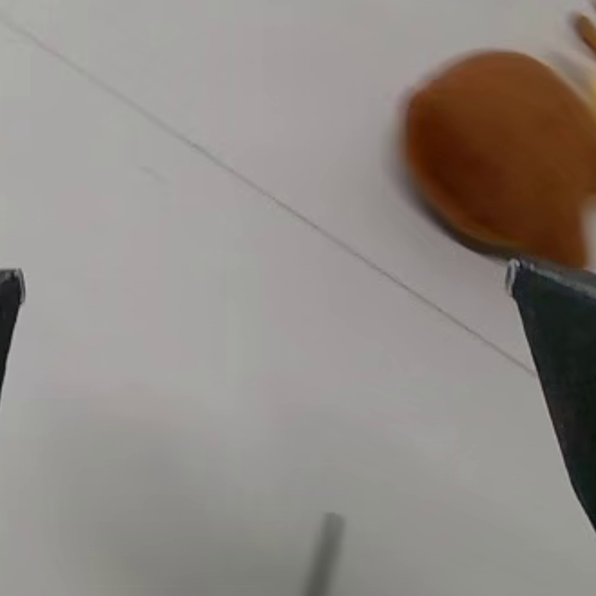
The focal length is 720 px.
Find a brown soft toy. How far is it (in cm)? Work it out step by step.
Position in the image: (508, 156)
Edge pixels: (434, 77), (585, 237)
Size in pixels = √((585 - 434)² + (237 - 77)²) = 220 px
Physical size ≈ 9.1 cm
Depth = focal length × physical size / size in pixels = 720 × 9.1 / 220 = 29.8 cm
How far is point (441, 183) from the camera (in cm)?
29.3
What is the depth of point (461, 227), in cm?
29.0
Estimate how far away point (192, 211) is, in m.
0.28
